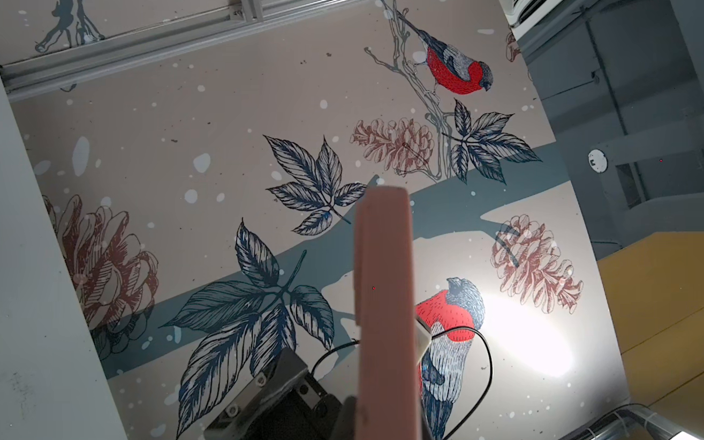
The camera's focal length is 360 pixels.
<question>How far into the scene is the spot at pixel column 52, row 17, counting from the camera? A rough figure will do.</question>
<answer>About 23 inches</answer>
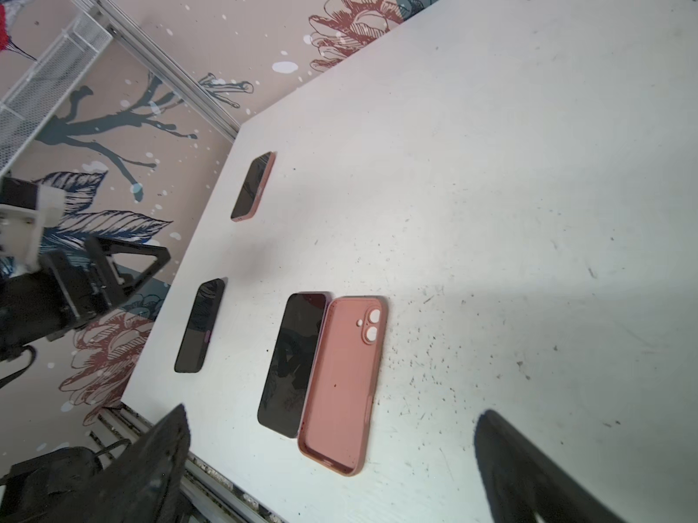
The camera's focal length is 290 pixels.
<question>How far into the scene is the spot at pixel column 405, row 394, counting from the camera? A rough figure will do.</question>
<answer>About 10 inches</answer>
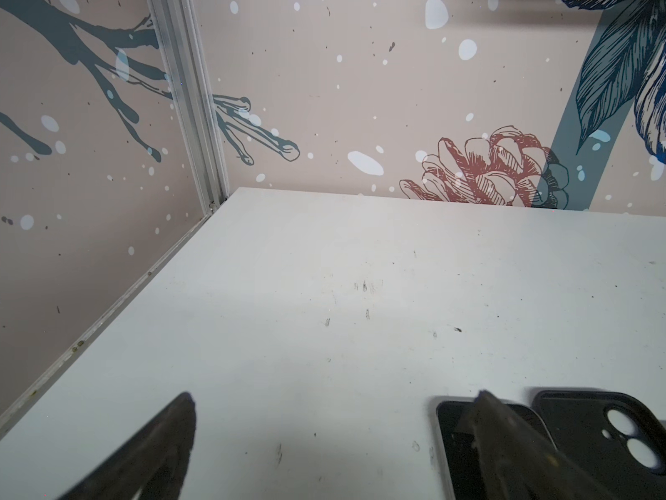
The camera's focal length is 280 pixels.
<question>How far into the scene is the spot at pixel column 410, row 52, counting from the camera? A rough figure will do.</question>
<answer>About 15 inches</answer>
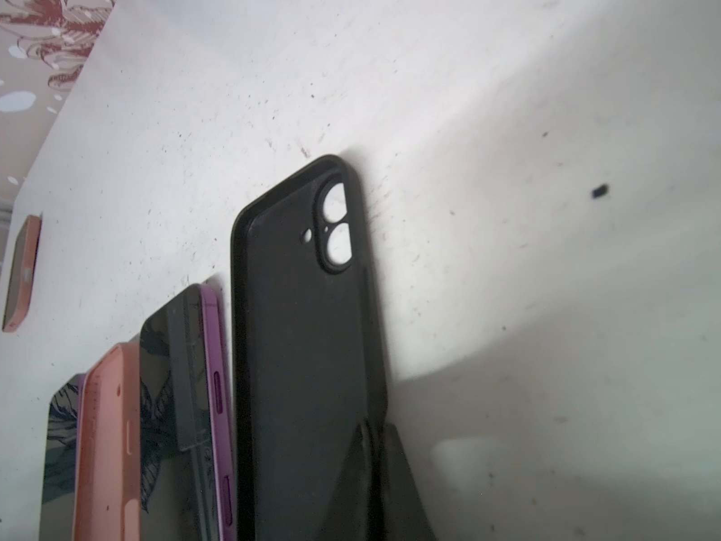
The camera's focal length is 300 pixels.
<question>How far into the scene is the spot at pixel column 203, row 59, counting from the camera? A rough figure will do.</question>
<answer>About 9 inches</answer>
